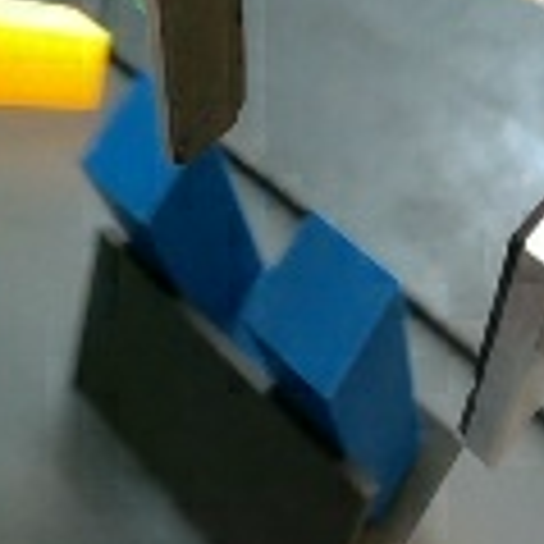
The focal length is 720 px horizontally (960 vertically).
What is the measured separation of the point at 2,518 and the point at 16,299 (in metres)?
0.10

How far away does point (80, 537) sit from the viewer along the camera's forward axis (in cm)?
21.5

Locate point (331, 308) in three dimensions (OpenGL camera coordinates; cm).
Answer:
(1.5, -0.7, -18.5)

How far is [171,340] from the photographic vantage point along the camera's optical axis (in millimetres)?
234

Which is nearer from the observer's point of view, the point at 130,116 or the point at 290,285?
the point at 290,285

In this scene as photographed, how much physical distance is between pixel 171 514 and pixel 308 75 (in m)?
0.34

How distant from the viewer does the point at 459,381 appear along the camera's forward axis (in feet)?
1.30

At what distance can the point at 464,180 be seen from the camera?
0.46 m

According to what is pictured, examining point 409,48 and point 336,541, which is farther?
point 409,48

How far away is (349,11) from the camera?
0.54 meters

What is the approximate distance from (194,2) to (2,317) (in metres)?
0.17

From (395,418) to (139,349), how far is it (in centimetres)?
8.8

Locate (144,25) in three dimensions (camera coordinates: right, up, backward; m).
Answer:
(-0.098, 0.141, -0.577)

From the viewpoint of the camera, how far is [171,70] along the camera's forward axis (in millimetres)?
153

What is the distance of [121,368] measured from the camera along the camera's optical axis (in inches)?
9.89

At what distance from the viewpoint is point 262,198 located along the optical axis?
490 millimetres

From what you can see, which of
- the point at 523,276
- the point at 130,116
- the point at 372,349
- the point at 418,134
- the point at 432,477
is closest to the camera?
the point at 523,276

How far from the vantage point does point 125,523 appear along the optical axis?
0.742 feet

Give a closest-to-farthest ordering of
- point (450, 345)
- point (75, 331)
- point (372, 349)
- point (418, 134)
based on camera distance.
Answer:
point (372, 349) → point (75, 331) → point (450, 345) → point (418, 134)

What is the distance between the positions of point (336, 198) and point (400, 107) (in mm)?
67

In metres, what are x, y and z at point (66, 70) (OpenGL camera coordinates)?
(-0.128, 0.093, -0.463)

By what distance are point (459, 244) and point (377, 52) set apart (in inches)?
5.20
